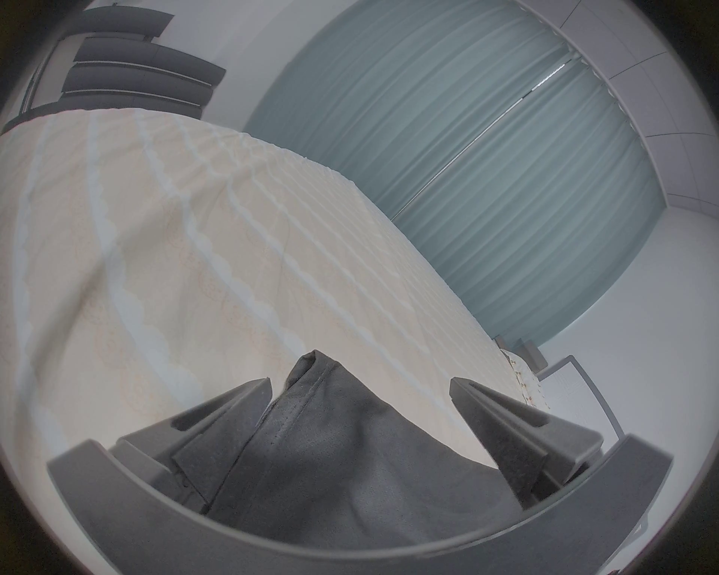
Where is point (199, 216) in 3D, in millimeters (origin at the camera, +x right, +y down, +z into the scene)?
(-148, -67, 144)

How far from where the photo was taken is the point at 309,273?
0.215 m

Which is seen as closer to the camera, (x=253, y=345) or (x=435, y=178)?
(x=253, y=345)

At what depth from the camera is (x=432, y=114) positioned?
0.958 m

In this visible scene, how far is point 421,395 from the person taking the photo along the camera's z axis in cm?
21.4

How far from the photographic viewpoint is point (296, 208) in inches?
11.69

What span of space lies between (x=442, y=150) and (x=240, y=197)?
1324 millimetres

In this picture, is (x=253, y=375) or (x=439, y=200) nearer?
(x=253, y=375)

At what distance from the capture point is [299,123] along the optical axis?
4.001ft

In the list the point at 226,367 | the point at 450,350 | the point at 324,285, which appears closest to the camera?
the point at 226,367

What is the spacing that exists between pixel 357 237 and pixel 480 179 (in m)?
1.160

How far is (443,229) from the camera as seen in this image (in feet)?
3.973

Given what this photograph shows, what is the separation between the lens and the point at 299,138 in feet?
4.158

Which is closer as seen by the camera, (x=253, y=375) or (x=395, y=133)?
(x=253, y=375)

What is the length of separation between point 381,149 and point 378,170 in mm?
150

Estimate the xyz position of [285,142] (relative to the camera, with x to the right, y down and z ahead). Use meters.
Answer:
(-0.602, -1.198, 1.312)

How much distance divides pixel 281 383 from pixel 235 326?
4.9 centimetres

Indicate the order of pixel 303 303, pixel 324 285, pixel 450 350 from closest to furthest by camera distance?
pixel 303 303 → pixel 324 285 → pixel 450 350

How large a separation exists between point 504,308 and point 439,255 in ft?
2.279

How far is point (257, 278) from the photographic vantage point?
0.513 feet

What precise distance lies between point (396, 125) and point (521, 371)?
1.796 meters

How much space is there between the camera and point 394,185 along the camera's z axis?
3.936 ft

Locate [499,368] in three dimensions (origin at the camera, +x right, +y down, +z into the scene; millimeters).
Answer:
(638, 364, 723)
